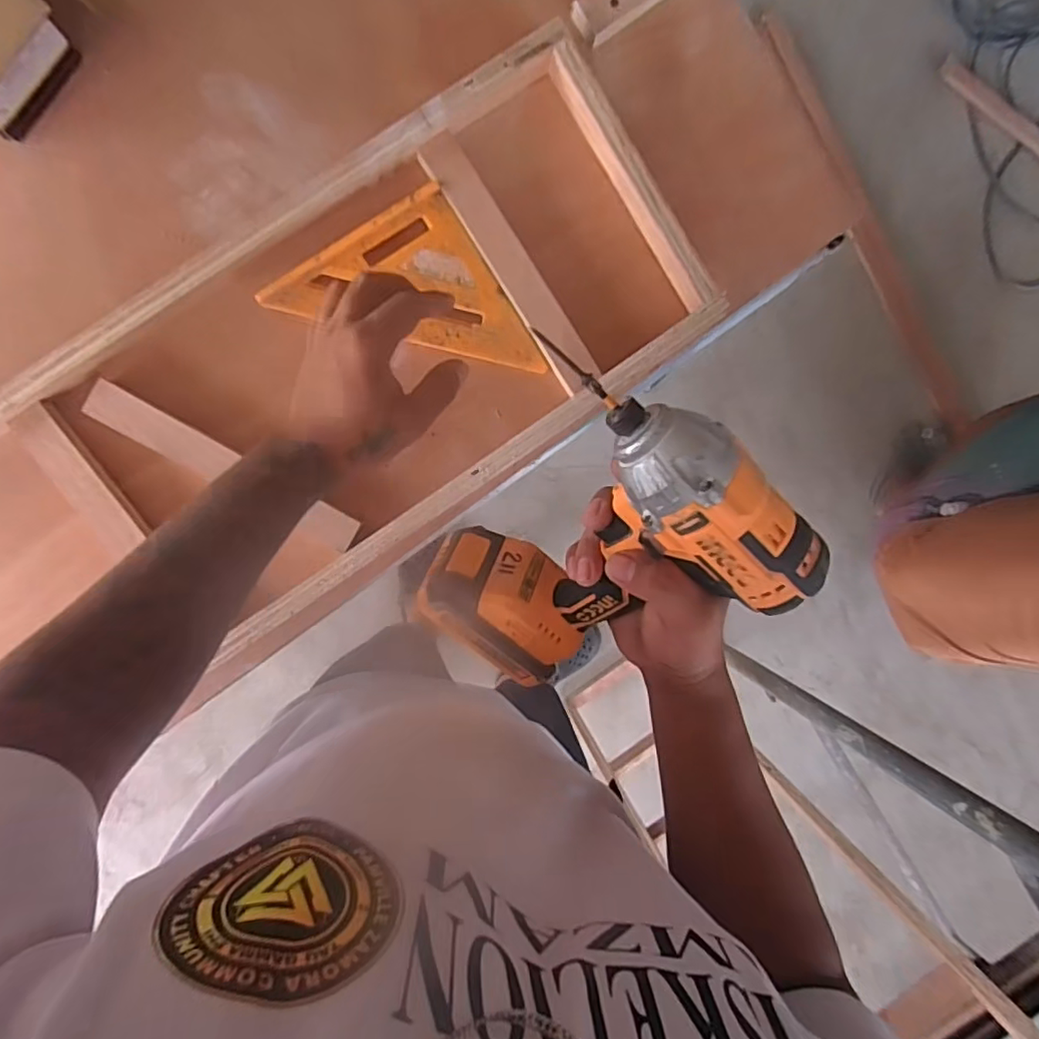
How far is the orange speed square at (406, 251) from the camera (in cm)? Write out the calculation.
Opposite edges: (426, 183), (545, 372)
Actual size ~ 19.6 cm
Size in pixels = sqrt((545 - 426)**2 + (372 - 183)**2) = 223 px
Focal length ~ 620 px
Depth = focal length * actual size / size in pixels = 620 * 19.6 / 223 = 54.5 cm
